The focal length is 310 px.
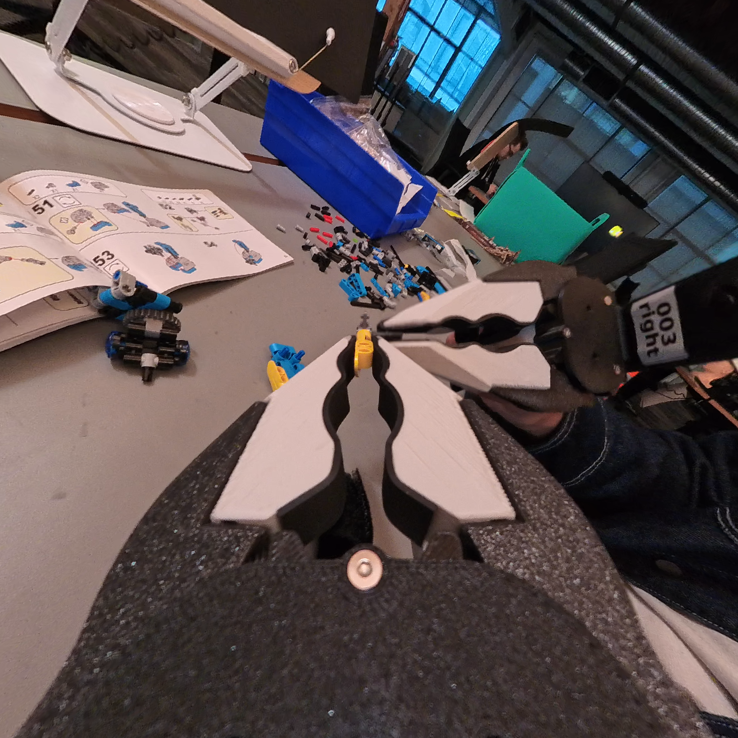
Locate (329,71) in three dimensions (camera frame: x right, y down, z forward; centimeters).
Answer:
(-5.3, -39.5, 41.1)

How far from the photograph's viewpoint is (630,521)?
0.29 meters

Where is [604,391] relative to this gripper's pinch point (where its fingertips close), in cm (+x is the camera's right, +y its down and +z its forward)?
(14.1, 2.8, 3.3)

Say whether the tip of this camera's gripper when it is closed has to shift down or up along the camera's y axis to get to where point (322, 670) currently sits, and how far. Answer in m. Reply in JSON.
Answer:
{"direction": "down", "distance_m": 0.055}

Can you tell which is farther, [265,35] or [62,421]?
[265,35]

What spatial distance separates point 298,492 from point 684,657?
0.36m

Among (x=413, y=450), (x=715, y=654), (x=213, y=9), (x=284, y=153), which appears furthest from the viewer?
(x=284, y=153)

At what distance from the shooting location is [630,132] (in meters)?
4.94

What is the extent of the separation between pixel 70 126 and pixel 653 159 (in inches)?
290.22

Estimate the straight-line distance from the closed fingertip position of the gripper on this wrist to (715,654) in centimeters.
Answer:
35.9

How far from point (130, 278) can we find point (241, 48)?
311 mm

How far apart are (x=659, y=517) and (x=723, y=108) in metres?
5.67

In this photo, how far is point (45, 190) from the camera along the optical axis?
8.43 inches

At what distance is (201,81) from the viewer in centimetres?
250.0

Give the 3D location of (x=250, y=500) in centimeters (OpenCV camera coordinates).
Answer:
(-2.5, 2.8, 6.6)

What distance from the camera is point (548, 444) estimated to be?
29.9cm

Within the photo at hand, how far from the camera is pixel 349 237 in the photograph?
490 millimetres

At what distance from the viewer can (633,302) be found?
192mm

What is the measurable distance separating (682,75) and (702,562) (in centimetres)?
576.5

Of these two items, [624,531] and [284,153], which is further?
[284,153]

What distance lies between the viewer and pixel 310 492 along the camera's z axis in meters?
0.07

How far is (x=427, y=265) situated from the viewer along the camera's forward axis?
62.1 centimetres

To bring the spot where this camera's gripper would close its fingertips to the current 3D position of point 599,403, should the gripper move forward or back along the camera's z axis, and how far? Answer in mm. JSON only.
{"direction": "forward", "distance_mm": 154}

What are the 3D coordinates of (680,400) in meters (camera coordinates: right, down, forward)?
(3.184, 0.324, 3.164)

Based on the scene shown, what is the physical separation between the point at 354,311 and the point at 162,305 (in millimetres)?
210

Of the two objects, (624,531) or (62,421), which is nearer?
(62,421)

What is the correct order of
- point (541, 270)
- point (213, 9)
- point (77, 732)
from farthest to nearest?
1. point (213, 9)
2. point (541, 270)
3. point (77, 732)
